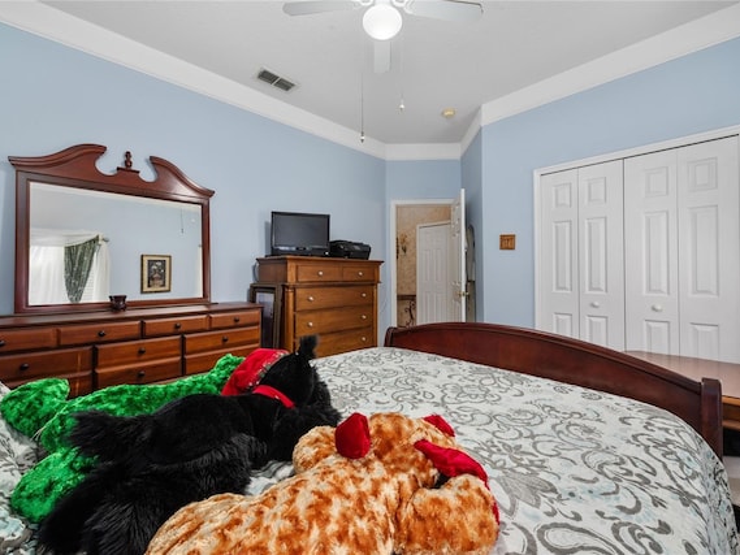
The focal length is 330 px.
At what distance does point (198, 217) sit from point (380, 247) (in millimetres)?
2177

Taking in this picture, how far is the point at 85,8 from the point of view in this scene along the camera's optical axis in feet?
6.94

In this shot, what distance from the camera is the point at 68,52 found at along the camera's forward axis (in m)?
2.19

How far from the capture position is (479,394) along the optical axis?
1193 mm

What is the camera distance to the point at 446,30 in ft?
7.33

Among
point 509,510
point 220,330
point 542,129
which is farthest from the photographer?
point 542,129

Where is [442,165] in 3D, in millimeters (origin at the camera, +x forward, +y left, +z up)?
(4175, -928, 1421)

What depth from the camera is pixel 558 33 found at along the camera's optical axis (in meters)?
2.30

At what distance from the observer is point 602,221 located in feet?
8.58

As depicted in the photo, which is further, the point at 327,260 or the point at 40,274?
the point at 327,260

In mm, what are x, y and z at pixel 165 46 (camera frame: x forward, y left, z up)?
(2464, 1511, 1715)

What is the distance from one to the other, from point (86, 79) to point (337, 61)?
1.73 metres

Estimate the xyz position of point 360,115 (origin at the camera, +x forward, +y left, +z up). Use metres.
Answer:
(3.48, 0.09, 1.71)

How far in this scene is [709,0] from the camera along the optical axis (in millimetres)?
2013

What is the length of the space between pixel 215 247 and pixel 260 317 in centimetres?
75

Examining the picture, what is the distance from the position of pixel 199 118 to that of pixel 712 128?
12.2ft

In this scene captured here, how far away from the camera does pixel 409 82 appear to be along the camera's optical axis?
2.87 meters

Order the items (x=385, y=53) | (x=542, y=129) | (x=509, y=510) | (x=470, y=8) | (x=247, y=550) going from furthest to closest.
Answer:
(x=542, y=129) → (x=385, y=53) → (x=470, y=8) → (x=509, y=510) → (x=247, y=550)

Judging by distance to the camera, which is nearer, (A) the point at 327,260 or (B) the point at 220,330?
(B) the point at 220,330

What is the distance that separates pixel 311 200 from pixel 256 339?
1.63 meters

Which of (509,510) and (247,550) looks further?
(509,510)

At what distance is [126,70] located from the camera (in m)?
2.40

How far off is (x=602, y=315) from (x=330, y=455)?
2759mm
